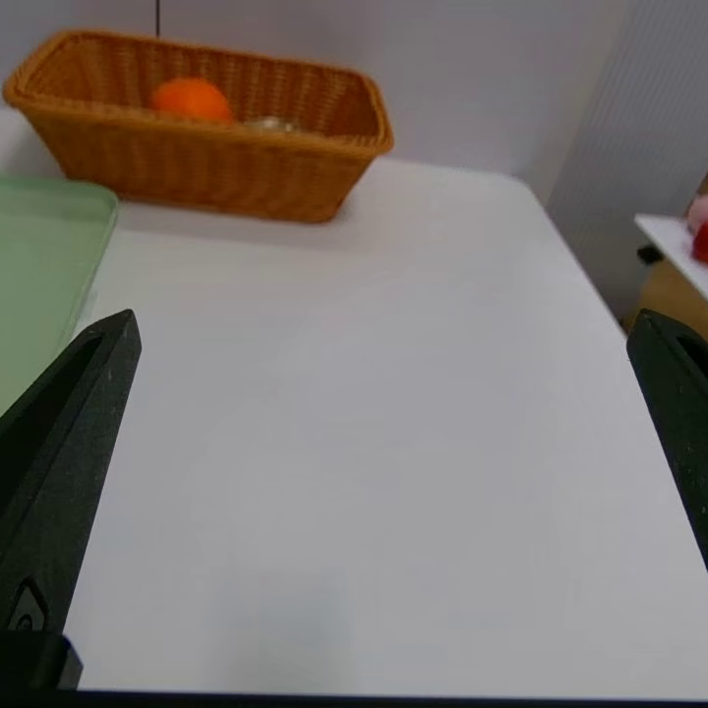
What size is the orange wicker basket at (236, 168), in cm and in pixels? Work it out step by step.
Actual size ≈ 26.6 cm
Opposite edges: (4, 96), (376, 156)
Size in the image = √((376 − 4)² + (156 − 96)²) = 377 px
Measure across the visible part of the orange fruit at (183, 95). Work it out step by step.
Actual size ≈ 5.8 cm
Opposite edges: (156, 90), (228, 104)
Size in the image = √((228 − 156)² + (104 − 90)²) = 73 px
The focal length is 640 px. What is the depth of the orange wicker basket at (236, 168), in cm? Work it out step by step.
Depth = focal length × actual size / size in the image = 640 × 26.6 / 377 = 45.2 cm
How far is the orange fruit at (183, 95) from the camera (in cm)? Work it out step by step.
Depth = focal length × actual size / size in the image = 640 × 5.8 / 73 = 50.8 cm
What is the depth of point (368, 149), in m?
0.480
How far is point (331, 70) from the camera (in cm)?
60.8
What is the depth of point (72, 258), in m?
0.454
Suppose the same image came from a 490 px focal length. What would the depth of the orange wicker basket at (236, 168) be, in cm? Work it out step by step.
Depth = focal length × actual size / size in the image = 490 × 26.6 / 377 = 34.6 cm
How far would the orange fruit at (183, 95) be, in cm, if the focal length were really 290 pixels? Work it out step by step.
Depth = focal length × actual size / size in the image = 290 × 5.8 / 73 = 23.0 cm
